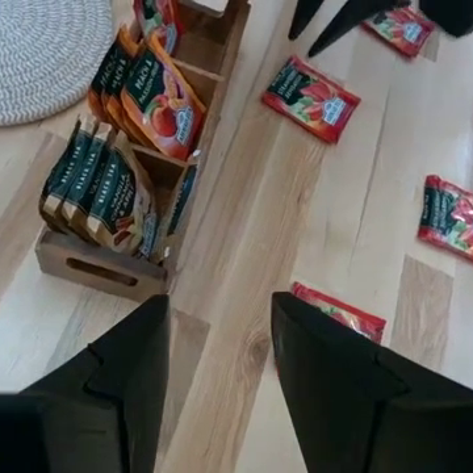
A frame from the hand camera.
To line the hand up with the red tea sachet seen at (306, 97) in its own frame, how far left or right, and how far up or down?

Move the gripper 3.7 inches to the right and 1.8 inches up.

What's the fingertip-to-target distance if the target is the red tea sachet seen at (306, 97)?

My estimate: 12.4 inches.

